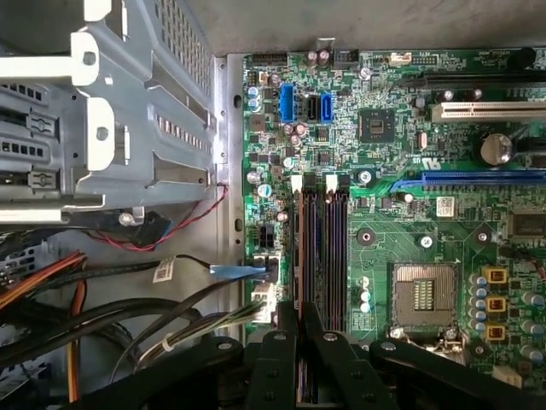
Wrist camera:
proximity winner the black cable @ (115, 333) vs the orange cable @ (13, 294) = the orange cable
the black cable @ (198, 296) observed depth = 0.188m
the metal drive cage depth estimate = 0.100m
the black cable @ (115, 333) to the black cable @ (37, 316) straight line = 0.045m
